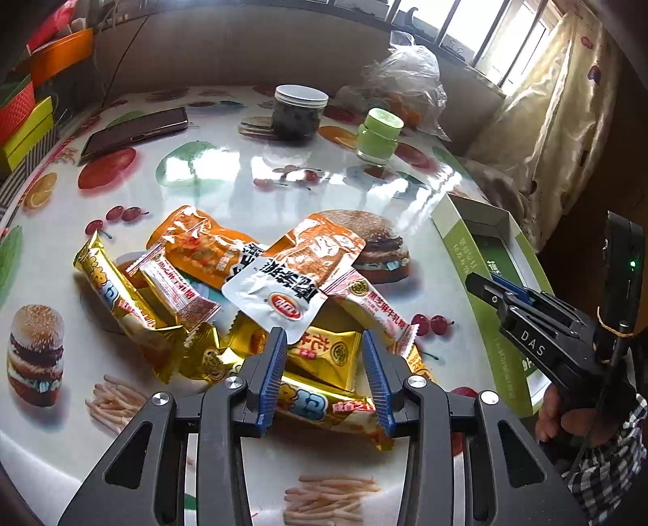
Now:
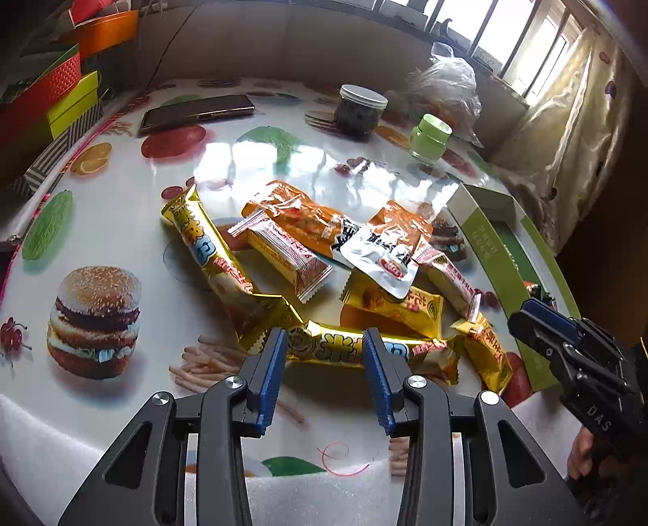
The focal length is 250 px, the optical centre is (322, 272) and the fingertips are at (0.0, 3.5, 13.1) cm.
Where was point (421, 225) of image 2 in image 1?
[348, 242]
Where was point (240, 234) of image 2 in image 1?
[136, 273]
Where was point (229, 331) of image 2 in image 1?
[129, 370]
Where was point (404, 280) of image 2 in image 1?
[300, 320]
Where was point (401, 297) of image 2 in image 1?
[292, 342]
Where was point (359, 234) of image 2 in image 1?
[254, 265]
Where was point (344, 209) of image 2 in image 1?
[256, 230]
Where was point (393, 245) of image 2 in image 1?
[294, 275]
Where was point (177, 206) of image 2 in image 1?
[83, 256]
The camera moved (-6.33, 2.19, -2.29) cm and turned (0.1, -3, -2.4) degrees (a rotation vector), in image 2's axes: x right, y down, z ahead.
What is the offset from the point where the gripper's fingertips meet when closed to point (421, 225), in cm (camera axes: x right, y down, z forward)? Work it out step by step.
Match in image 1: (348, 242)
Lens distortion: too large to triangulate
Estimated depth ≈ 22.7 cm
Right of the camera ≈ 9.7 cm
Down from the camera ≈ -4.5 cm
Offset = (right, down, depth) - fingertips = (9.7, -4.5, 22.7) - (0.0, 3.5, 13.1) = (9.7, -8.0, 9.6) cm
Between the fingers? no
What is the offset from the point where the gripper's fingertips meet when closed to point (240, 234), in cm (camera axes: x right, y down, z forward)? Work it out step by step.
Match in image 1: (136, 273)
Lens distortion: too large to triangulate
Estimated depth ≈ 16.4 cm
Right of the camera ≈ -5.6 cm
Down from the camera ≈ -2.6 cm
Offset = (right, down, depth) - fingertips = (-5.6, -2.6, 16.4) - (0.0, 3.5, 13.1) = (-5.6, -6.1, 3.3) cm
Between the fingers? no
